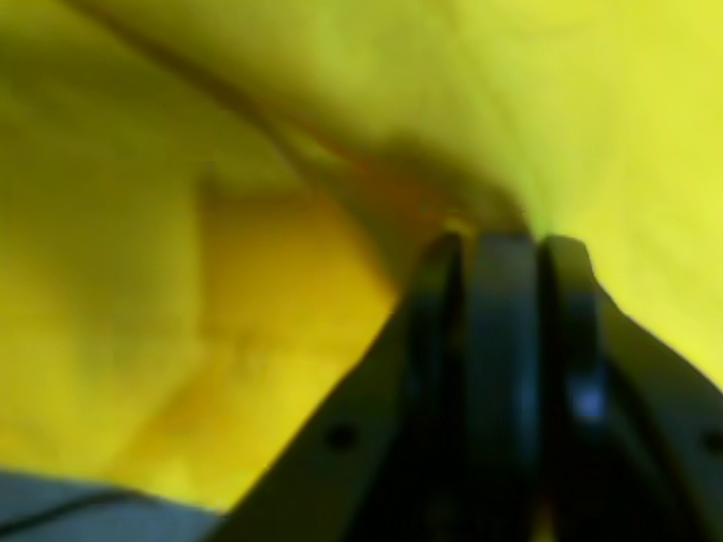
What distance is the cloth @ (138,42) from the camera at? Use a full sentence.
Relative to the camera, the cloth @ (138,42) sits at a depth of 15.8 cm.
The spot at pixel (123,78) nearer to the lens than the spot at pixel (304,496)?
nope
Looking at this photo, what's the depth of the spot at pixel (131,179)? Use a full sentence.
The spot at pixel (131,179) has a depth from the camera of 16.5 cm.
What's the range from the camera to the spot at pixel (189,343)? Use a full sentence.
By my estimate, the spot at pixel (189,343) is 17.1 cm from the camera.
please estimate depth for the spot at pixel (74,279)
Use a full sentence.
The spot at pixel (74,279) lies at roughly 17.0 cm from the camera.
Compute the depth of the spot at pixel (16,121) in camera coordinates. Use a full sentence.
The estimated depth of the spot at pixel (16,121) from the camera is 16.4 cm.
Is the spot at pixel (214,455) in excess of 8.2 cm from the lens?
yep
